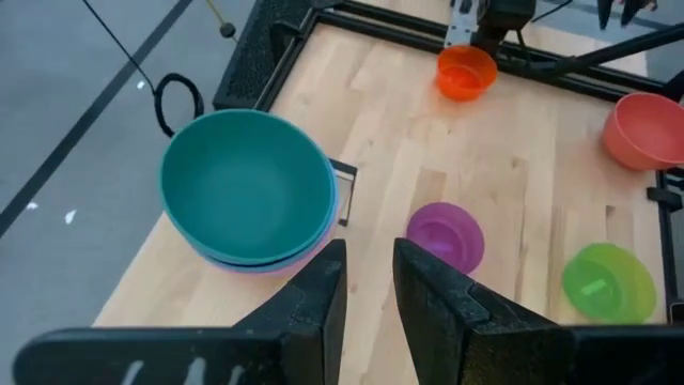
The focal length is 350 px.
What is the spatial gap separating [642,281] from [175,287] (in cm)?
64.2

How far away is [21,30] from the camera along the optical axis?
6.136 ft

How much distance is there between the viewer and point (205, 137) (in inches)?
12.34

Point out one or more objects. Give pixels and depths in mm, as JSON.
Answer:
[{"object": "small orange bowl", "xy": [464, 73], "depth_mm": 709}]

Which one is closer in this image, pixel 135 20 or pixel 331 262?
pixel 331 262

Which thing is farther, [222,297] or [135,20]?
[135,20]

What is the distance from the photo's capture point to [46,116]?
163.9 centimetres

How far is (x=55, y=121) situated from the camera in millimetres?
1629

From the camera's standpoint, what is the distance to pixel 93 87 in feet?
5.675

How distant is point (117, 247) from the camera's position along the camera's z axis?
1.374m

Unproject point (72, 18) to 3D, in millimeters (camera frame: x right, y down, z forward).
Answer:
(-1543, -1001, 1937)

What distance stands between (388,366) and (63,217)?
155.7 cm

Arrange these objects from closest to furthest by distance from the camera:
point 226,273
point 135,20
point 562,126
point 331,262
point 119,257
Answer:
1. point 331,262
2. point 226,273
3. point 562,126
4. point 119,257
5. point 135,20

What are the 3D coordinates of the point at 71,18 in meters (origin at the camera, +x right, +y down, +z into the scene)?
(-1.548, -1.001, 1.937)

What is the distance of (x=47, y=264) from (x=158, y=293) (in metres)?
1.374

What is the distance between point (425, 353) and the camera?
0.080 m

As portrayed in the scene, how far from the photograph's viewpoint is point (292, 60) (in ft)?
2.296

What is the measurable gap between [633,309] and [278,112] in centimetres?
65.5
